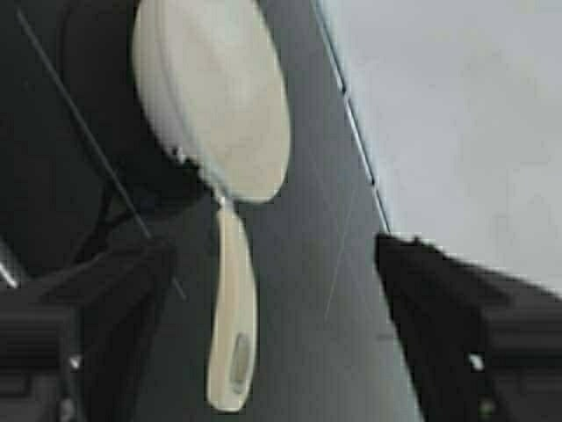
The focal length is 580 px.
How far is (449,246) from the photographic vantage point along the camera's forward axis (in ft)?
3.22

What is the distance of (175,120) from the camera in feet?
1.10

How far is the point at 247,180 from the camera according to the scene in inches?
15.61

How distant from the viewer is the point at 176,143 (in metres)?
0.34

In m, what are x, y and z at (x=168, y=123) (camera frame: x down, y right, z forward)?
(-0.061, -0.066, 0.340)

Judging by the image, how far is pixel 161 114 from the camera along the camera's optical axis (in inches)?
13.37

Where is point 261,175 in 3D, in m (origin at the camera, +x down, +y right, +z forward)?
(-0.038, -0.015, 0.415)

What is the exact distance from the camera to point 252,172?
0.41m

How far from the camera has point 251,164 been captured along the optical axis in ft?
1.37

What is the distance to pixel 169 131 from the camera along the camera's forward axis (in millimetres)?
342

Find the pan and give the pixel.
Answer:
(211, 97)
